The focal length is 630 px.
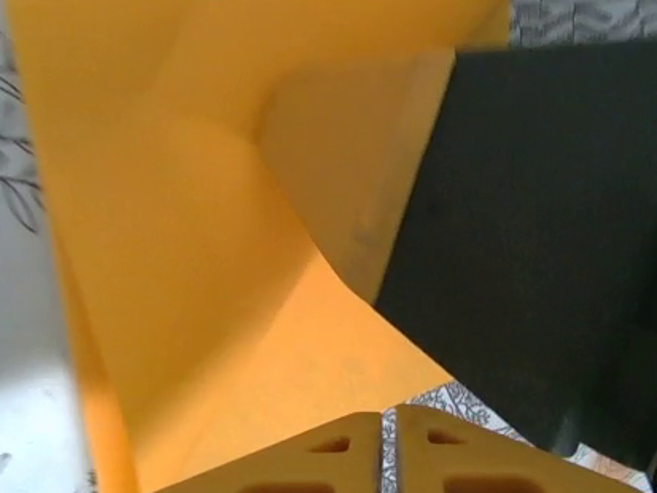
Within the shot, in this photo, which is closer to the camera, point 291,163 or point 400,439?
point 400,439

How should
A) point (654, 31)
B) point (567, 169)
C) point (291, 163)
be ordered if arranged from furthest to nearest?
point (654, 31)
point (291, 163)
point (567, 169)

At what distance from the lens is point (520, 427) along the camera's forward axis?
0.271 feet

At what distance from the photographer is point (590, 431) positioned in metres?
0.09

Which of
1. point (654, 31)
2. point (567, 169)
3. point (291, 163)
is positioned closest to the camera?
point (567, 169)

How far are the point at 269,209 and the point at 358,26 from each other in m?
0.04

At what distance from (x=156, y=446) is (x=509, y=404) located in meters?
0.07

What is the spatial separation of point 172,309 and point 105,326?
1.1 centimetres

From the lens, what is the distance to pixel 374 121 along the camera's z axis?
83 mm

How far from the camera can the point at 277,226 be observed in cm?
11.9

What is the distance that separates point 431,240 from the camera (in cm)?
8.2

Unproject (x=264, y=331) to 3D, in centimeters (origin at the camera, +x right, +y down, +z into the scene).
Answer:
(-1.2, 1.6, 12.5)

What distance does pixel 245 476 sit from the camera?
0.07 metres

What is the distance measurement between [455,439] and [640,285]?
0.03 meters

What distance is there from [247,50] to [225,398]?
0.217 feet

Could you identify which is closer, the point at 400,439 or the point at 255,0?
the point at 400,439

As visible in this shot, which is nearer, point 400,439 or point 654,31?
point 400,439

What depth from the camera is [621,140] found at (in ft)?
0.23

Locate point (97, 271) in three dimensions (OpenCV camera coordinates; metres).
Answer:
(-0.037, 0.004, 0.104)

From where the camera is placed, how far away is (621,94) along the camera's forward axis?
0.07 meters

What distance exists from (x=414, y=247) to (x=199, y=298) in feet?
0.16

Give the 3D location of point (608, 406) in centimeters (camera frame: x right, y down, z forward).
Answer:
(3.8, 2.2, 8.4)

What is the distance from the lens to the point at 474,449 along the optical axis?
77mm
